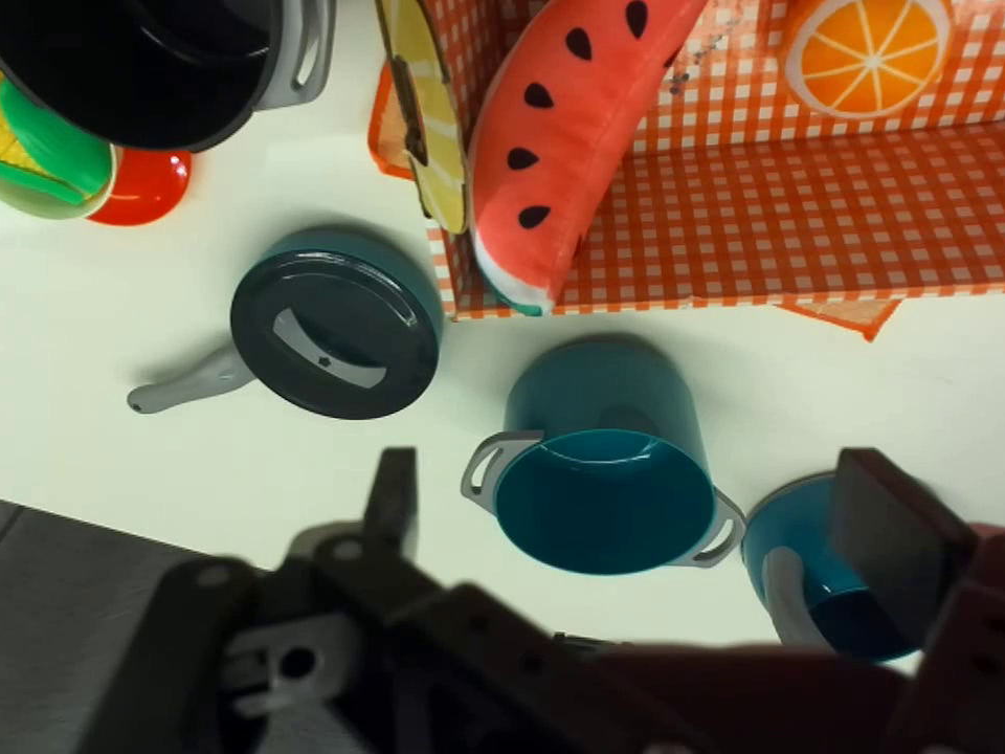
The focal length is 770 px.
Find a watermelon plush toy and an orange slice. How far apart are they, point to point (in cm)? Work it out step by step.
Watermelon plush toy: at (572, 95), depth ≈ 26.6 cm
Orange slice: at (865, 45), depth ≈ 26.9 cm
Gap across the image ≈ 10.5 cm
Depth gap = 26.9 - 26.6 = 0.3 cm
Straight-line distance = sqrt(gap across the image^2 + depth gap^2) = sqrt(10.5^2 + 0.3^2) = 10.5 cm
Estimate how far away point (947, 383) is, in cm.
42.2
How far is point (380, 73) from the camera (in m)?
0.34
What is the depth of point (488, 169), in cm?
27.7
